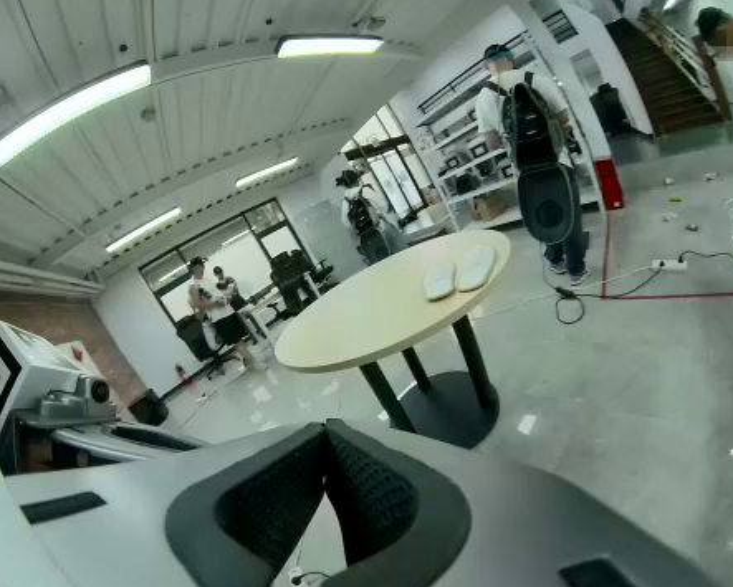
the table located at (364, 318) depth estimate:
0.80 m
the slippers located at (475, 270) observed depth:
0.67 m
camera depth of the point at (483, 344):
1.59 m
